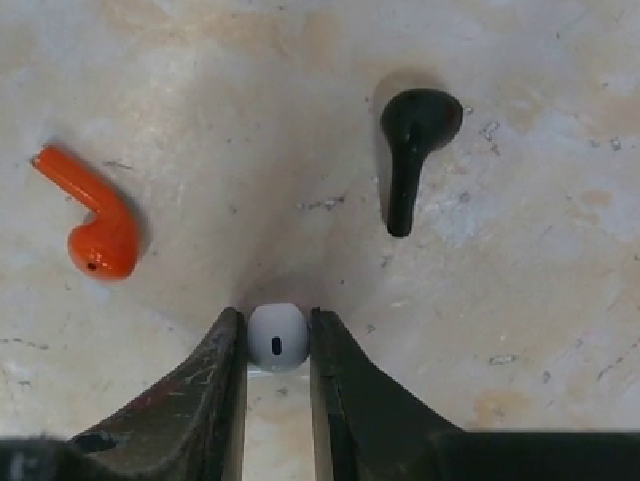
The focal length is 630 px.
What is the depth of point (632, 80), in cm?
13.2
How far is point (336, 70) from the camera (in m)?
0.131
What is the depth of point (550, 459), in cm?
3.3
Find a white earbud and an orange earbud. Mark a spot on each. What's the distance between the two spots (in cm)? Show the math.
White earbud: at (277, 328), depth ≈ 14.0 cm
Orange earbud: at (104, 244), depth ≈ 13.3 cm
Offset across the image ≈ 4.1 cm
Depth offset = 14.0 - 13.3 = 0.7 cm
Straight-line distance = √(offset across the image² + depth offset²) = √(4.1² + 0.7²) = 4.2 cm
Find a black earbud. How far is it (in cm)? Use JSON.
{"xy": [422, 118], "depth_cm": 12.4}
